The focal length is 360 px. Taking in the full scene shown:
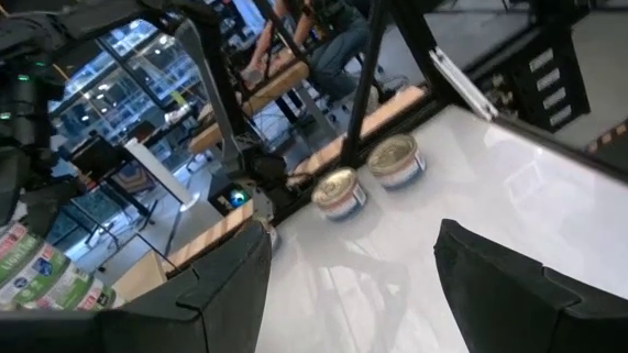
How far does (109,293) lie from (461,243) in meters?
0.424

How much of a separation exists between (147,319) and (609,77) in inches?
89.40

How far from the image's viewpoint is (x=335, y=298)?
17.84 inches

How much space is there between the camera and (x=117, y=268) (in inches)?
143.45

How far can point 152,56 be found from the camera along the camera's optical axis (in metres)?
3.758

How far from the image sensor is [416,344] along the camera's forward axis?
343 mm

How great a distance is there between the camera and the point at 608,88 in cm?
164.5

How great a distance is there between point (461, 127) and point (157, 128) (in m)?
3.917

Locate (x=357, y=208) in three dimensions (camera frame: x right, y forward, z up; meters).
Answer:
(0.070, 0.566, -0.051)

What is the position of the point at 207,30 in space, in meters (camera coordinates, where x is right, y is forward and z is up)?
(-0.180, 0.602, 0.247)

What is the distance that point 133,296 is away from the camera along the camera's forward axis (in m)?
0.454

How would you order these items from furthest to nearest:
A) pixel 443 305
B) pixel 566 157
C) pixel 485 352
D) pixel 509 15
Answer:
pixel 509 15 → pixel 566 157 → pixel 443 305 → pixel 485 352

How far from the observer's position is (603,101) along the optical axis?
1602mm

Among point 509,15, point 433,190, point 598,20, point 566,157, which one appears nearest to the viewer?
point 566,157

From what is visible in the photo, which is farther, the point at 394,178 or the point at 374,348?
the point at 394,178

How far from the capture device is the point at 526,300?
64 mm

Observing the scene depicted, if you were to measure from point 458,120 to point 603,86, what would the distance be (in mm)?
1619

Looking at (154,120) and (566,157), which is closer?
(566,157)

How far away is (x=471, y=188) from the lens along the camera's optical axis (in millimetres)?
459

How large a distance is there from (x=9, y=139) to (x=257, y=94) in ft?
5.288

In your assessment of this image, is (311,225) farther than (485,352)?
Yes

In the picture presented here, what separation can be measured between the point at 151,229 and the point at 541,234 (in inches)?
164.86

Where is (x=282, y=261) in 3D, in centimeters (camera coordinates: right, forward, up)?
(-5.3, 58.9, -14.0)
